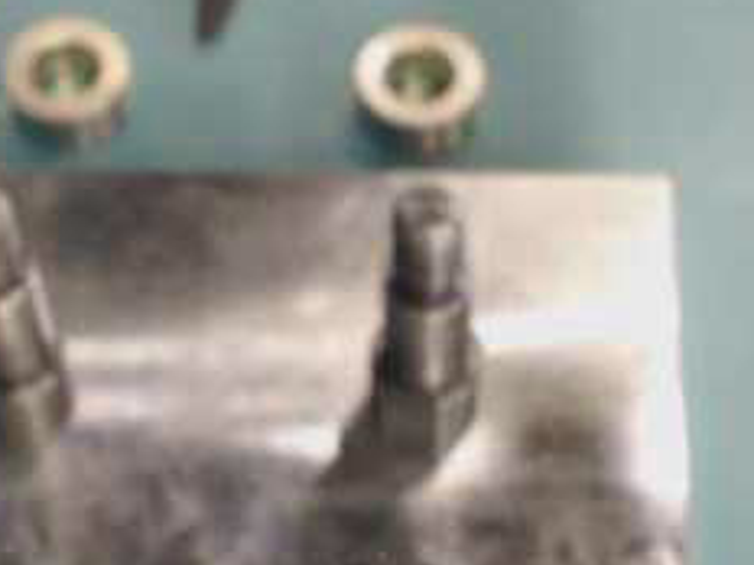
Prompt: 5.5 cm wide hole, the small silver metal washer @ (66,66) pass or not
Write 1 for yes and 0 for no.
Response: 1

